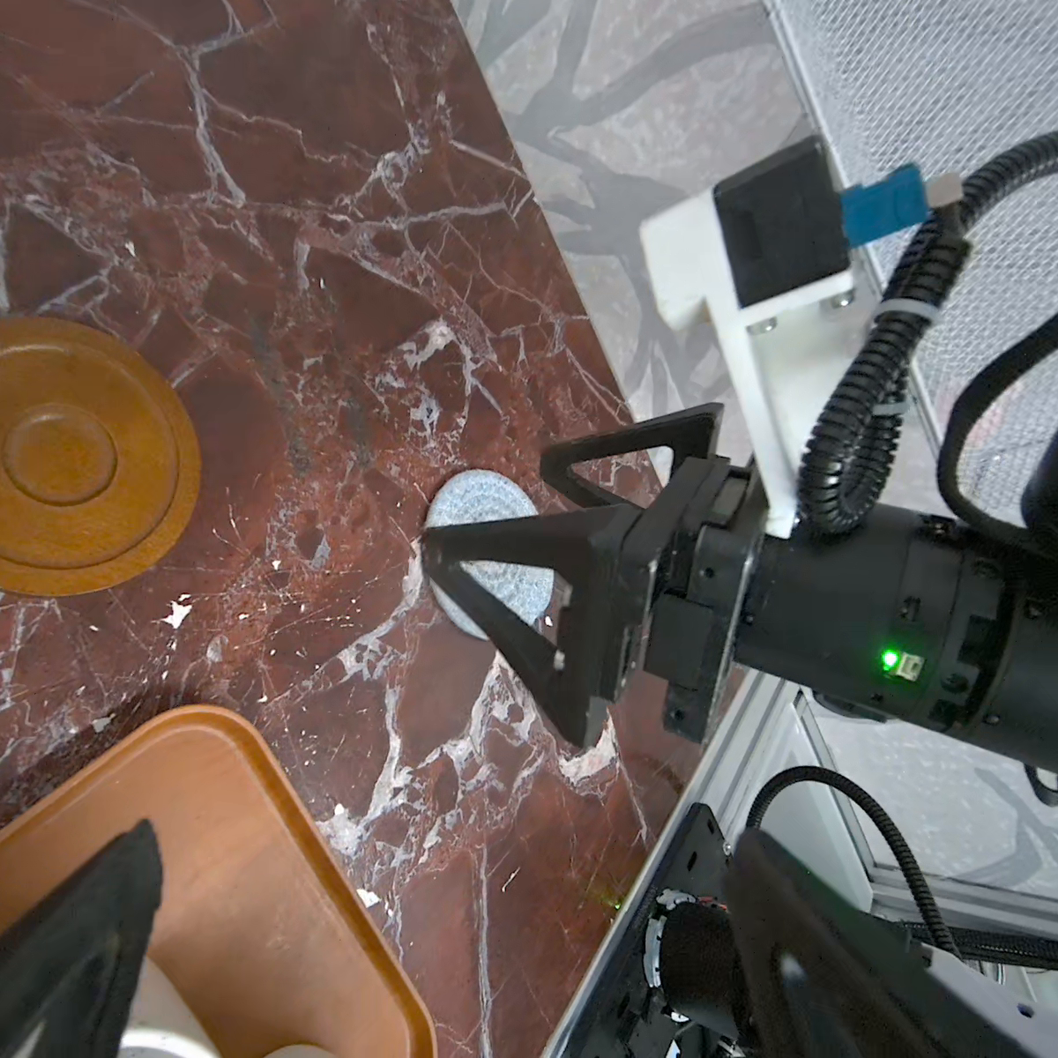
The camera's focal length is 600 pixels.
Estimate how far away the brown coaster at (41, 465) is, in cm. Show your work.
Physical size ≈ 10.7 cm
Opposite edges: (40, 318), (40, 594)
Size in pixels = 594 − 318 = 276 px
Depth = focal length × physical size / size in pixels = 600 × 10.7 / 276 = 23.3 cm
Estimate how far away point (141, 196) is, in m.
0.294
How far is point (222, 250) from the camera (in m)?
0.315
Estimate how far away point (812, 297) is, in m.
0.148
